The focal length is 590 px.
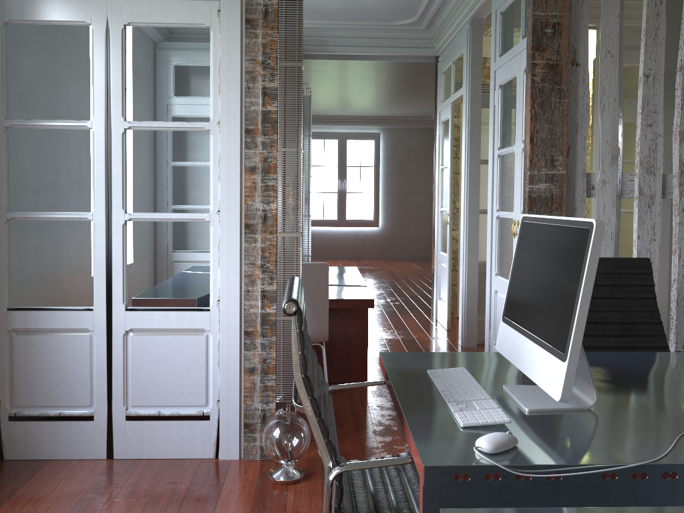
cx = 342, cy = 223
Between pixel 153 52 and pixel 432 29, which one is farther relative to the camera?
pixel 432 29

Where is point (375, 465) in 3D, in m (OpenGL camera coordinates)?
(0.07, -0.54, -1.31)

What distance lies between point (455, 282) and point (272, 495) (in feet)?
13.7

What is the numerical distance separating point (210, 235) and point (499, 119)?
2.31 meters

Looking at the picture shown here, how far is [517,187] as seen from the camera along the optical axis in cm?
372

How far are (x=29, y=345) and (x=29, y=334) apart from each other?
0.05 metres

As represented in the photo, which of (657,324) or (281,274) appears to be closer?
(657,324)

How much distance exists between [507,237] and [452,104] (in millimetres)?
2122

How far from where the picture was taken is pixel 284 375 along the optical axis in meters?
2.80

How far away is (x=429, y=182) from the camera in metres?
12.6

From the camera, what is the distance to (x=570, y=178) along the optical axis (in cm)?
279

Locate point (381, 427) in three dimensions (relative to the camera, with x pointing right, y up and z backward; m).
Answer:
(0.22, -1.13, -3.27)

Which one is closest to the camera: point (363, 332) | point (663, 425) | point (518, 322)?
point (663, 425)

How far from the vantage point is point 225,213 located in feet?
9.18

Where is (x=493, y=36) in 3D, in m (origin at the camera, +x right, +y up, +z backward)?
(1.08, 1.34, -4.23)

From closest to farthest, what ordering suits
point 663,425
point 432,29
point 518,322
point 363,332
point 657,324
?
point 663,425, point 518,322, point 657,324, point 363,332, point 432,29

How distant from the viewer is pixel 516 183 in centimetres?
375

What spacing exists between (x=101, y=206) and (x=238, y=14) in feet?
3.64

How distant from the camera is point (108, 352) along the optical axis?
282 cm

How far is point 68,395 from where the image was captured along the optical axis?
2828 mm

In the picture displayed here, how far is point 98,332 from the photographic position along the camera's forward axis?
2.81 m

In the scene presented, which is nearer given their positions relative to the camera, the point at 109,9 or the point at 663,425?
the point at 663,425

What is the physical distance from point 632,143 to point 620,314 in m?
6.06
